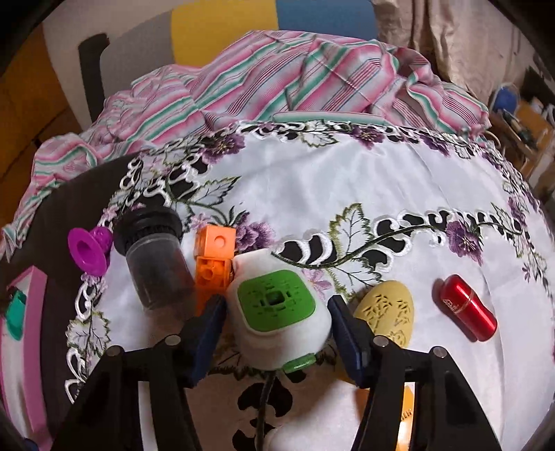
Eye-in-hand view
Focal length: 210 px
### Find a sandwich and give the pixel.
I don't see a sandwich.

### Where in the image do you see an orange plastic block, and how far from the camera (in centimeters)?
(210, 262), 12.7 cm

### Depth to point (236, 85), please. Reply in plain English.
The depth is 40.4 cm.

